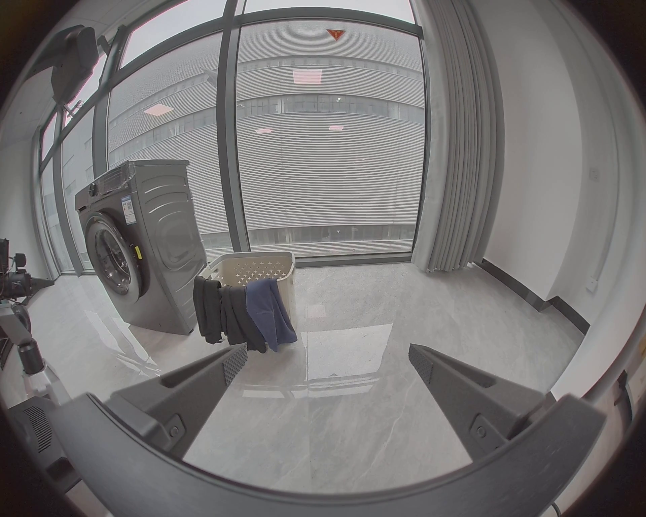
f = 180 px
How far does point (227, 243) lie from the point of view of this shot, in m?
1.308 m
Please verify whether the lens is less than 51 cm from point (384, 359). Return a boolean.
False
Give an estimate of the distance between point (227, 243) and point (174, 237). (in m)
0.645 m
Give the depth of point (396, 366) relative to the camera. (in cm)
61.4 cm
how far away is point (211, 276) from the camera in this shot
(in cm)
68.7 cm
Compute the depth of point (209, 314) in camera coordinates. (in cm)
57.7 cm
